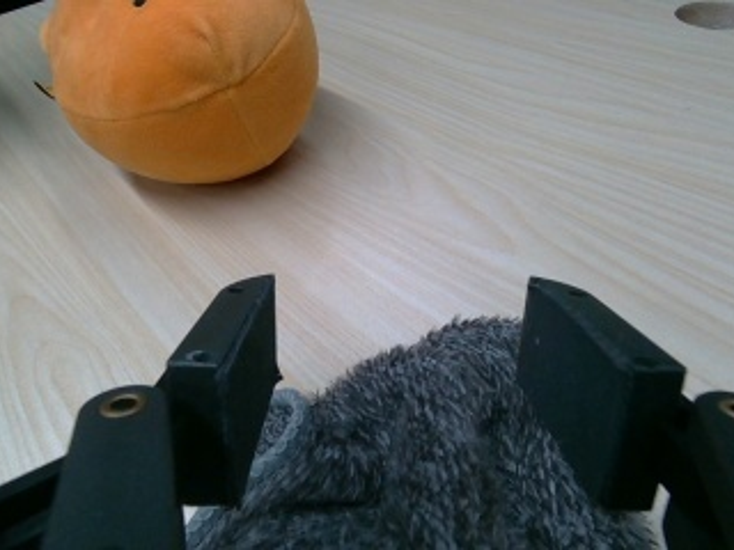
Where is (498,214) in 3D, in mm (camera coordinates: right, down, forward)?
(59, -27, 226)

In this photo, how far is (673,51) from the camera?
1.040ft

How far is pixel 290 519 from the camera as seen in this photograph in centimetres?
11.3

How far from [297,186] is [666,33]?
0.895 ft

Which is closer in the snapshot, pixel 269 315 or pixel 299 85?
pixel 269 315

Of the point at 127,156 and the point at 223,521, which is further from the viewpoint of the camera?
the point at 127,156

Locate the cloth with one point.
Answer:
(427, 459)

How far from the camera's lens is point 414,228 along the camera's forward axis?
0.738 feet

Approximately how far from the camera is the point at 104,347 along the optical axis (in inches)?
7.61

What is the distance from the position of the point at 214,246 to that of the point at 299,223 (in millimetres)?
41

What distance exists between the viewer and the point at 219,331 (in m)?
0.077

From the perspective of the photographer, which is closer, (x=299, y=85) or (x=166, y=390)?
(x=166, y=390)

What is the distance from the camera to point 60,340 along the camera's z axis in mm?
197

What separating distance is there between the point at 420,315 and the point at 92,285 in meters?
0.145

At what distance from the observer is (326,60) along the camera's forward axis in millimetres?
351

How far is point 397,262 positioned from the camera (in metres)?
0.212

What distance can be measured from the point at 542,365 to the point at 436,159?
0.602 ft

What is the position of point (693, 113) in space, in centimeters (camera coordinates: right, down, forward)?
(17.3, -8.6, 26.8)
